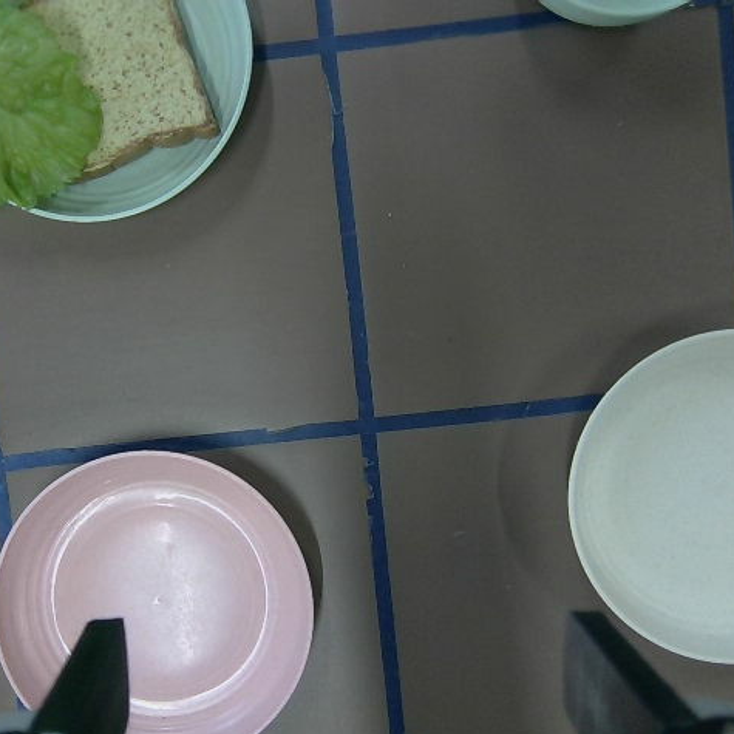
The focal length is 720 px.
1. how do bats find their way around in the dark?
most bats use echolocation, listening for the echoes of their own calls.
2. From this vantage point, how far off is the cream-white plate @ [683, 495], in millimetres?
449
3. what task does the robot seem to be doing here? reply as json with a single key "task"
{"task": "possibly handling food or making a sandwich"}
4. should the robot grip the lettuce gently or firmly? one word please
gently
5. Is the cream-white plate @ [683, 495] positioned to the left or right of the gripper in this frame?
right
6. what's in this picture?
a top-down view of a grey-brown surface marked with blue lines, holding a pink plate, a whitish plate, a pale green plate with bread and lettuce, and part of another pale green dish, with dark gripper fingers at the bottom.
